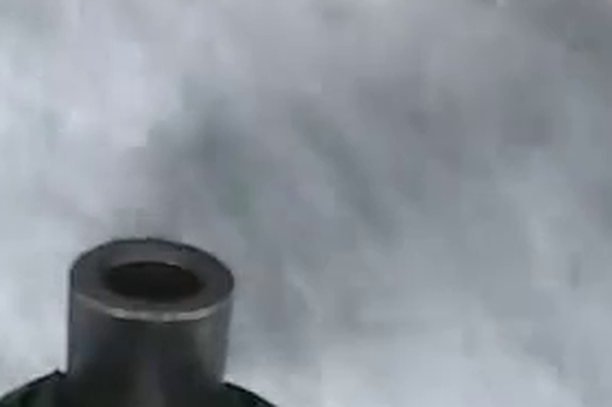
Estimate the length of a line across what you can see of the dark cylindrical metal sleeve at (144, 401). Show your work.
Actual span ≈ 1.8 cm
Endpoints: (63, 397), (218, 406)
Apparent span = √((218 − 63)² + (406 − 397)²) = 155 px
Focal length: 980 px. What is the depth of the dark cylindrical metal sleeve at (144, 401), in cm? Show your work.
Depth = focal length × actual span / apparent span = 980 × 1.8 / 155 = 11.4 cm
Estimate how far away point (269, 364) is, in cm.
14.5
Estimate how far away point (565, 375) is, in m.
0.145
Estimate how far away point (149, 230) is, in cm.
13.7
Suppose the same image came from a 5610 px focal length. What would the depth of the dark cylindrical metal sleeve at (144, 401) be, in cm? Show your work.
Depth = focal length × actual span / apparent span = 5610 × 1.8 / 155 = 65.1 cm
